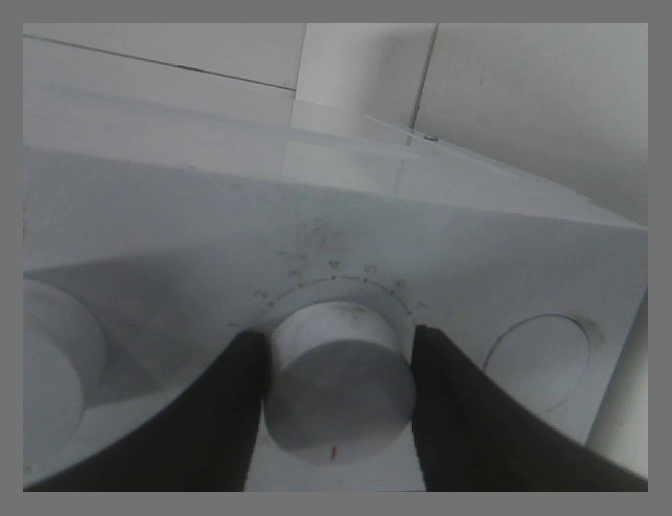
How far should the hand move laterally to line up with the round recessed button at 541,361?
2.4 inches right

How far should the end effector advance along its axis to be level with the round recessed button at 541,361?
0.7 inches

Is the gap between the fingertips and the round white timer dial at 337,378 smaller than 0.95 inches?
yep

